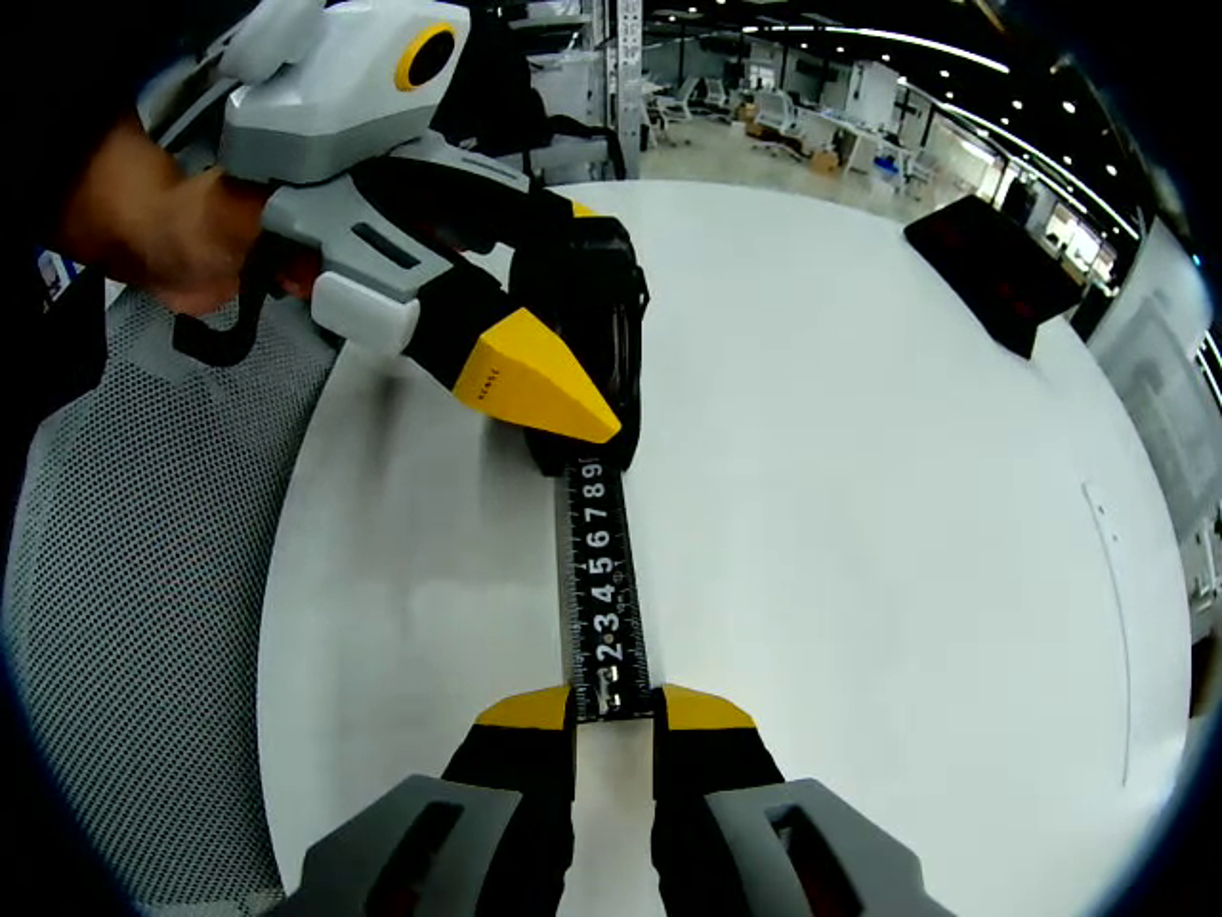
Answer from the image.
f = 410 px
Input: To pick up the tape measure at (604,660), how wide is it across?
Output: 0.023 m
